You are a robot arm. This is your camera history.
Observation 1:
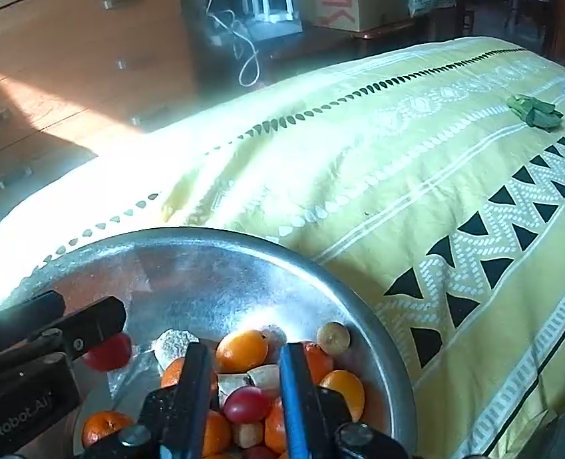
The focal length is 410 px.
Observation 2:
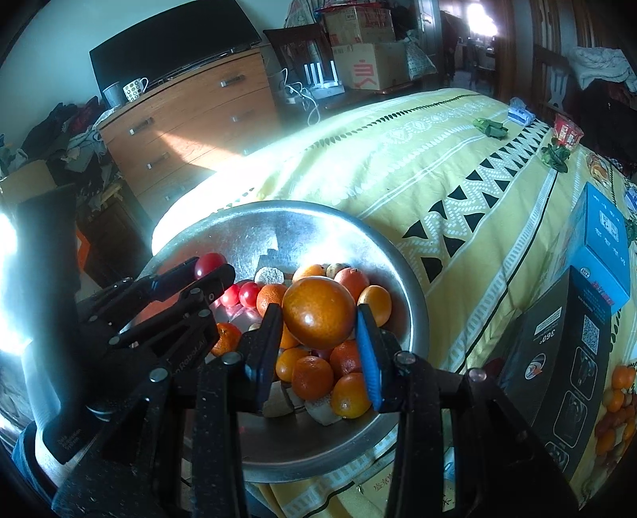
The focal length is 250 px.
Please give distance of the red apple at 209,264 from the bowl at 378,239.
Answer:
About 16.6 cm, straight-line.
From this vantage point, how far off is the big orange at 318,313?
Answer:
Roughly 10.7 cm.
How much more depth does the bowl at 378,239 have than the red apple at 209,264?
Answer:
Around 6.9 cm, I think.
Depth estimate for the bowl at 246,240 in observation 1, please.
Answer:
31.8 cm, roughly.
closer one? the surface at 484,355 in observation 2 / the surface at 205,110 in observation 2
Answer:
the surface at 484,355 in observation 2
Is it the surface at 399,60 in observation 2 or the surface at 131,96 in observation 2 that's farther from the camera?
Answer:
It would be the surface at 399,60 in observation 2.
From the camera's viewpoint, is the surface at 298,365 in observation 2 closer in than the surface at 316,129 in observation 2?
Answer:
yes
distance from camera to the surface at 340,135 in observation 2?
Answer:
Roughly 53.6 cm.
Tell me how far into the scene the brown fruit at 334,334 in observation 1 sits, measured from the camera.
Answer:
Its depth is about 27.5 cm.
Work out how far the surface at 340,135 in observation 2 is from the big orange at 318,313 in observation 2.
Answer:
I'd say 53.3 cm.
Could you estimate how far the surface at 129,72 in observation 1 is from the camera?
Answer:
Around 102.5 cm.
